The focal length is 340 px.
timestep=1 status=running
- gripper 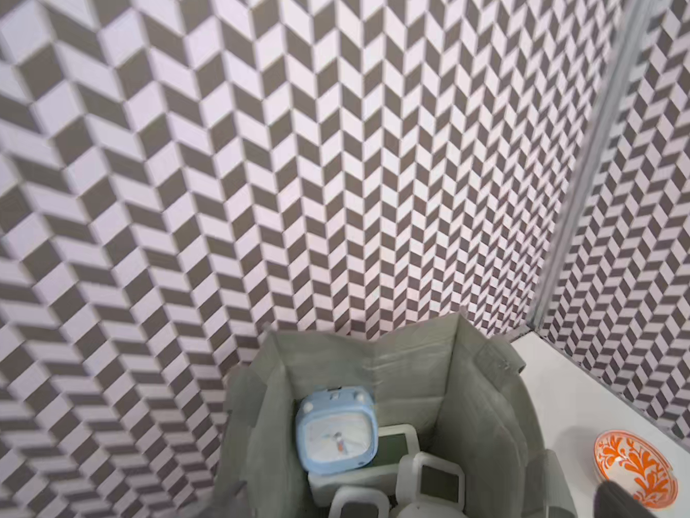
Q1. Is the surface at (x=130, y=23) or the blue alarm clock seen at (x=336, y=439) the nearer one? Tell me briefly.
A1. Should be the surface at (x=130, y=23).

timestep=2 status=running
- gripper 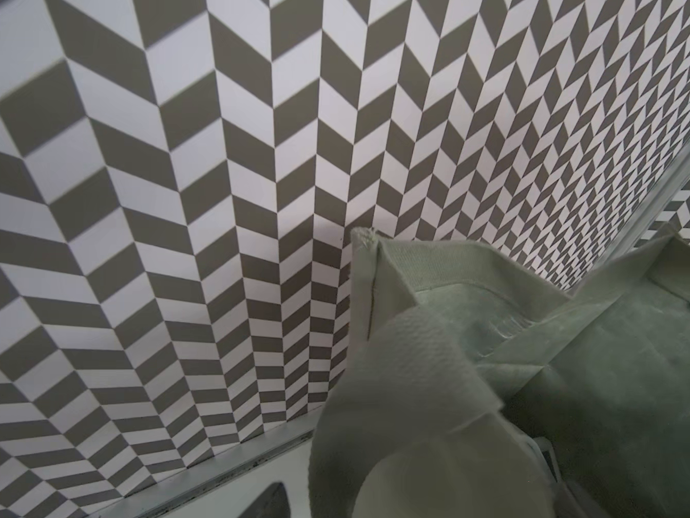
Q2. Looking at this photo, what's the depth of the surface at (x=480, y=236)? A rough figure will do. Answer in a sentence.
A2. That's 0.38 m.

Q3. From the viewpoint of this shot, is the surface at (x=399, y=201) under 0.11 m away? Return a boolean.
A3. False

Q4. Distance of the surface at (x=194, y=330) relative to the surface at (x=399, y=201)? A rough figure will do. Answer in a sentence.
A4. I'd say 0.18 m.

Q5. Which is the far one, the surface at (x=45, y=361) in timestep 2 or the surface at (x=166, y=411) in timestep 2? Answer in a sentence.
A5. The farther one is the surface at (x=166, y=411) in timestep 2.

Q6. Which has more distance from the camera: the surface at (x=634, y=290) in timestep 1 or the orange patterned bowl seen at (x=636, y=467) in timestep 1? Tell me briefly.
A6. Probably the surface at (x=634, y=290) in timestep 1.

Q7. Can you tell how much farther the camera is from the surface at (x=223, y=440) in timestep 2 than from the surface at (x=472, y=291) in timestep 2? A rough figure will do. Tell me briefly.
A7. 0.15 m, approximately.

